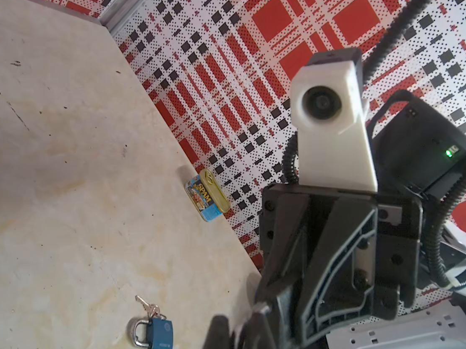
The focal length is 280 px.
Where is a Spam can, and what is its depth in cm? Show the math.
Position in the image: (210, 200)
Opposite edges: (195, 176), (218, 215)
Apparent span = √((218 - 195)² + (215 - 176)²) = 45 px
True span ≈ 9.4 cm
Depth = focal length × true span / apparent span = 280 × 9.4 / 45 = 58.5 cm
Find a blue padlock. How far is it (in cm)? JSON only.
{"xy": [160, 326], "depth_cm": 37.3}
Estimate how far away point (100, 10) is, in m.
0.689
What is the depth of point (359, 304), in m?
0.160
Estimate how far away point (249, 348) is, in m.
0.077
